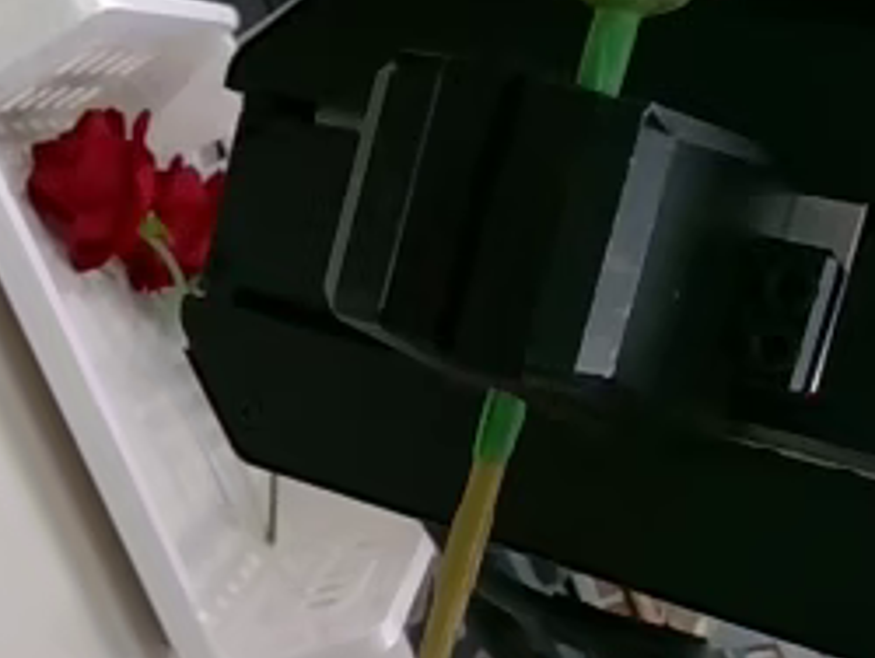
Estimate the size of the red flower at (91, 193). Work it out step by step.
Physical size ≈ 8.8 cm
Endpoints: (91, 110), (91, 267)
Size in pixels = 267 − 110 = 157 px
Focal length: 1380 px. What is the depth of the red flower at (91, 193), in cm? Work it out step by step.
Distance from the camera = focal length × physical size / size in pixels = 1380 × 8.8 / 157 = 77.4 cm
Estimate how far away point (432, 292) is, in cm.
12.3
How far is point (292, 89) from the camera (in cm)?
16.9
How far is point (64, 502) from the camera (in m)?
0.703
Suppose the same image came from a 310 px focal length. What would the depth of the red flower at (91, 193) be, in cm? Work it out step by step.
Distance from the camera = focal length × physical size / size in pixels = 310 × 8.8 / 157 = 17.4 cm
